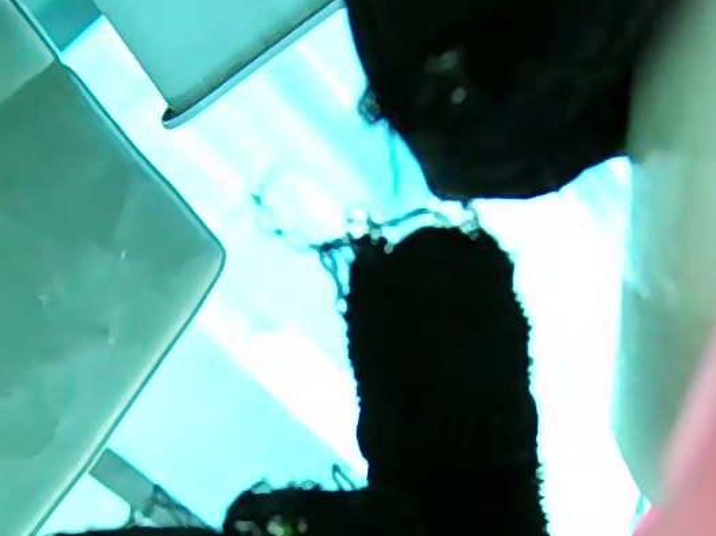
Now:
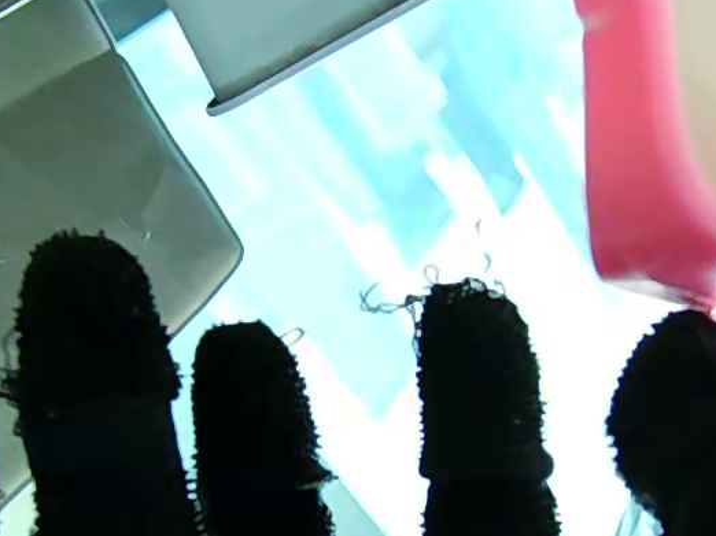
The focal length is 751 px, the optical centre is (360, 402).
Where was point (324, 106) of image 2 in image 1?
[293, 90]
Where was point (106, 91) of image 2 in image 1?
[57, 106]
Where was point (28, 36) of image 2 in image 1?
out of view
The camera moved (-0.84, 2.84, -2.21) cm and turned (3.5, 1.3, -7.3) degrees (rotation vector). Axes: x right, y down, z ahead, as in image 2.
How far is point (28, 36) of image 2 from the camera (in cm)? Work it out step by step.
In image 1: out of view, so can't triangulate
Depth ~ 46.8 cm
